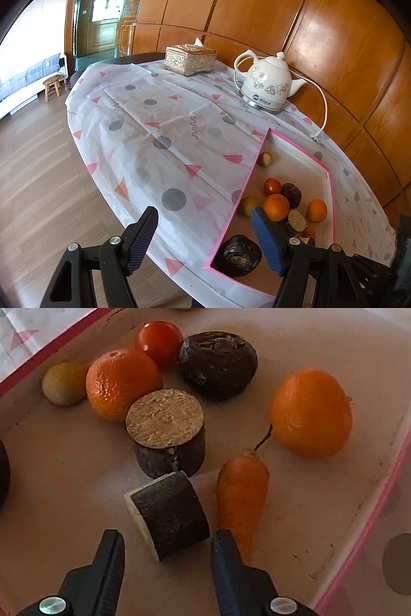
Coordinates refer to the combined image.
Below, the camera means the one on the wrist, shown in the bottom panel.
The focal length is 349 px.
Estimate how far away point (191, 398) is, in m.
0.160
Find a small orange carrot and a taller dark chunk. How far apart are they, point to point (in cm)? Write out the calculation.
Small orange carrot: pixel (243, 496), depth ≈ 13.8 cm
Taller dark chunk: pixel (166, 431), depth ≈ 14.9 cm
Gap in the image plane ≈ 4.1 cm
Depth gap = 14.9 − 13.8 = 1.1 cm
Distance = √(gap in the image plane² + depth gap²) = √(4.1² + 1.1²) = 4.2 cm
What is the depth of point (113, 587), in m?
0.090
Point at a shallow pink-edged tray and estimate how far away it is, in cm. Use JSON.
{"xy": [373, 510], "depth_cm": 11.6}
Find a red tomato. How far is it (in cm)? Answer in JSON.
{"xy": [159, 342], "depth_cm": 18.9}
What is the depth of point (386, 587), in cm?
12.5
